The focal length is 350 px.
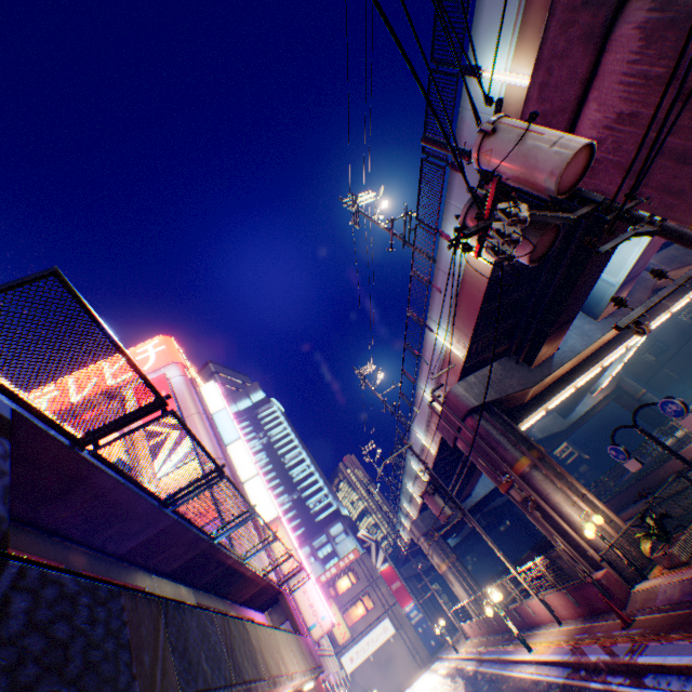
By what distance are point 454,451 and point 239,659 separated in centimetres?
2297

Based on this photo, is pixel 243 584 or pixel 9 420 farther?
pixel 243 584

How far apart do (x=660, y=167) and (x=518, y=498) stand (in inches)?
542

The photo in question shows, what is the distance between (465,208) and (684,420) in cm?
775

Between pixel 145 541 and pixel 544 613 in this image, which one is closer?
pixel 145 541

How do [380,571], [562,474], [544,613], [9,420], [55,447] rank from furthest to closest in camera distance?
[380,571] > [544,613] > [562,474] > [55,447] > [9,420]

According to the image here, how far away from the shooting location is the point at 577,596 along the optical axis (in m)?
12.7

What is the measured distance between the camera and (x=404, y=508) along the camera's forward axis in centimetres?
3606

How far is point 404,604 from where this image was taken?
1545 inches

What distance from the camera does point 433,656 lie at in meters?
35.7

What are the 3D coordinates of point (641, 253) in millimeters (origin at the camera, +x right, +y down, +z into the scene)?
(13588, -4248, 15898)

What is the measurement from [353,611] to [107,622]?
147 feet

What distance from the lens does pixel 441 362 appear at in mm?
17438

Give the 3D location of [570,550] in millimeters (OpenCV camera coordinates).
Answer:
(8962, 8184, 13820)

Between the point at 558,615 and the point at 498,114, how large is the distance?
61.2ft

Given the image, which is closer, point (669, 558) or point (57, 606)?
point (57, 606)

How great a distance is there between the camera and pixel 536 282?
14.7 meters

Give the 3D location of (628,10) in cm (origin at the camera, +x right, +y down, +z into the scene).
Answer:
(489, -581, 598)

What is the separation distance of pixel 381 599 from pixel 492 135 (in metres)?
45.9

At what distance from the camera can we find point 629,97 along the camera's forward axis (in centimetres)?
645

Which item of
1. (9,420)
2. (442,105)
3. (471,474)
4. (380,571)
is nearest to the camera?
(9,420)

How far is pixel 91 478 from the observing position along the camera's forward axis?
507cm

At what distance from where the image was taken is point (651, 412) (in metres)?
40.4
